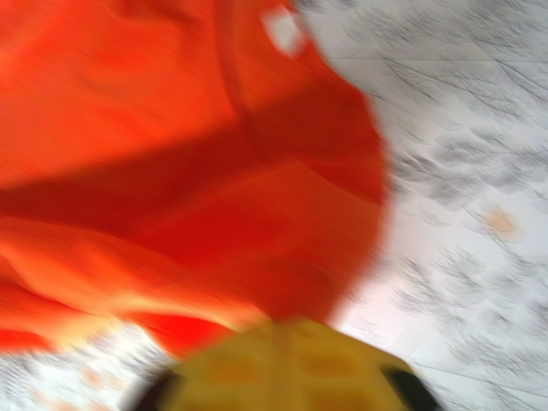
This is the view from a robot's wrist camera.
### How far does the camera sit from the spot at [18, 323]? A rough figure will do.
approximately 25 cm

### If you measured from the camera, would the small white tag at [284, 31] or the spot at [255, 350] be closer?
the spot at [255, 350]

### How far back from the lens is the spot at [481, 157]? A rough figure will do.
approximately 19 cm

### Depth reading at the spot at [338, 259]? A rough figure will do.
approximately 13 cm

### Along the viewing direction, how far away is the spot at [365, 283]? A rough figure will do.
approximately 21 cm

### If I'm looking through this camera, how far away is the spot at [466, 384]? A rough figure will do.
approximately 20 cm

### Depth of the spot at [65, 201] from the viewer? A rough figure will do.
approximately 27 cm

